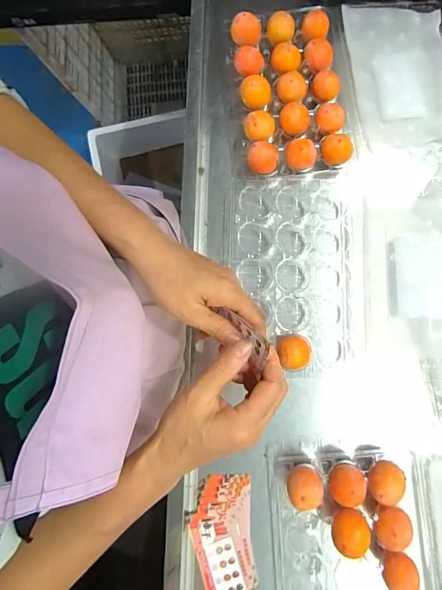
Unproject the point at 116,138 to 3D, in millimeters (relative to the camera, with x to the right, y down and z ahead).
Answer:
(-328, -531, 1186)

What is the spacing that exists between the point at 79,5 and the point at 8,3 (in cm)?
13.0

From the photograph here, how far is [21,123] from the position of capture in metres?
0.312

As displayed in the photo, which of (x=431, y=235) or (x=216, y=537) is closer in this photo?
(x=431, y=235)

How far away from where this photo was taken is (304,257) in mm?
449

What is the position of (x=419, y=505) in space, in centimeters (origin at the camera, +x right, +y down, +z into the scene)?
(22.6, 22.8, 40.1)

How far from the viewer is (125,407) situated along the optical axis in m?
0.264

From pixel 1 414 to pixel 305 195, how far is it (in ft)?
1.222

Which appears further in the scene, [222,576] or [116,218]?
[222,576]

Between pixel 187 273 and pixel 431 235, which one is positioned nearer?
pixel 187 273

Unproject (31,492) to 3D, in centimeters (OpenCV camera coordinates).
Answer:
(-8.7, 9.1, 20.6)

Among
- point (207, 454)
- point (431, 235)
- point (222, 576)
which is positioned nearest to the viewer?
point (207, 454)

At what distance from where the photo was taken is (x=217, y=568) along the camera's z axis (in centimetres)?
44.4

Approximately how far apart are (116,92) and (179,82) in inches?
9.37

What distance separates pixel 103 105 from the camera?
124.0 cm

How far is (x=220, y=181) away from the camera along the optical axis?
0.473m

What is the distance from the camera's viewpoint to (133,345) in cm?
27.1

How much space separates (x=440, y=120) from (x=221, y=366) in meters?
0.423

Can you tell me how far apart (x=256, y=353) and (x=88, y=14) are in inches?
32.22

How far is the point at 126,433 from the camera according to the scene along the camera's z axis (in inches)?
10.48

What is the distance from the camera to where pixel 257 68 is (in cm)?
42.7

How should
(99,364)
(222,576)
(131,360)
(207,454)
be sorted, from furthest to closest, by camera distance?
(222,576), (207,454), (131,360), (99,364)

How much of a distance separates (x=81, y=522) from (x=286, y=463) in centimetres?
20.4
